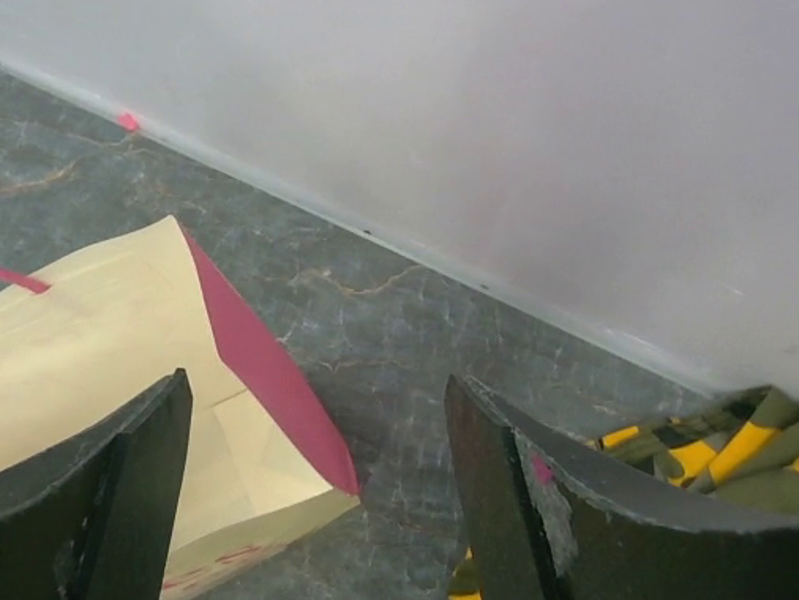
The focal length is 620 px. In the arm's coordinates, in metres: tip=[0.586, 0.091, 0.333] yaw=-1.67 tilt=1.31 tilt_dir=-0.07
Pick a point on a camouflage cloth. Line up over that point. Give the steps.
Camouflage cloth: pixel (723, 450)
Where the gripper would land: (361, 528)
Offset right in the picture ≈ 0.239 m
Offset up in the picture ≈ 0.041 m
Picture right, in the arm's axes = (cos(yaw), sin(yaw)) = (cos(-1.67), sin(-1.67)) = (-0.099, -0.995)
Picture up, in the arm's axes = (-sin(yaw), cos(yaw)) = (0.995, -0.099)
Move = offset right * picture right + offset up * picture up = 0.239 * (-0.099, -0.995) + 0.041 * (0.995, -0.099) = (0.017, -0.242) m
Target = tip + move = (0.586, 0.091) + (0.017, -0.242) = (0.603, -0.151) m
Distance to move = sqrt(0.017^2 + (-0.242)^2) = 0.243 m
Lined up already (within 0.02 m)? 0.243 >= 0.02, so no
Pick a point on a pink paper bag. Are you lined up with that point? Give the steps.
Pink paper bag: pixel (30, 386)
Where the gripper would land: (361, 528)
Offset right in the picture ≈ -0.135 m
Offset up in the picture ≈ 0.039 m
Picture right, in the arm's axes = (cos(yaw), sin(yaw)) = (cos(-1.67), sin(-1.67)) = (-0.099, -0.995)
Picture up, in the arm's axes = (-sin(yaw), cos(yaw)) = (0.995, -0.099)
Move = offset right * picture right + offset up * picture up = -0.135 * (-0.099, -0.995) + 0.039 * (0.995, -0.099) = (0.052, 0.130) m
Target = tip + move = (0.586, 0.091) + (0.052, 0.130) = (0.638, 0.221) m
Distance to move = sqrt(0.052^2 + 0.130^2) = 0.140 m
Lined up (within 0.02 m)? 0.140 >= 0.02, so no
